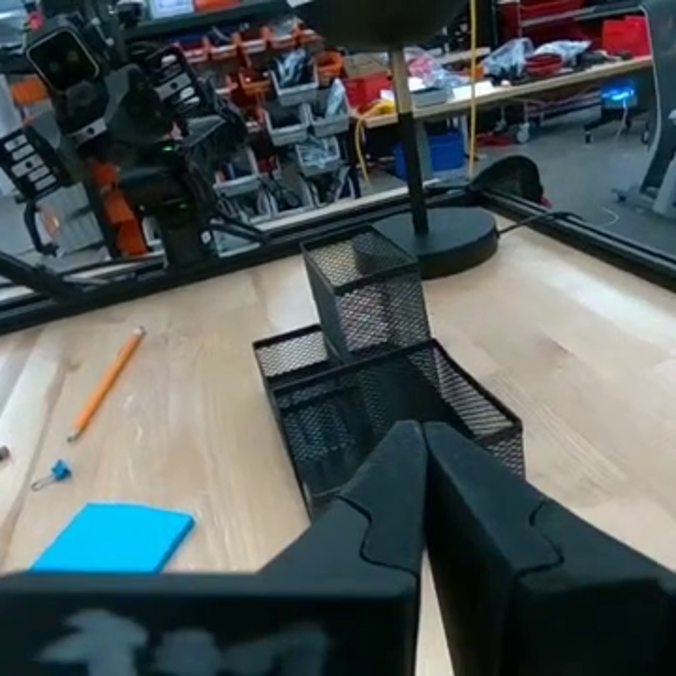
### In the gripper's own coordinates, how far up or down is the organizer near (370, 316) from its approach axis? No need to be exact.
down 6 cm

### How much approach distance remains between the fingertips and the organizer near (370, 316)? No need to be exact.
approximately 24 cm

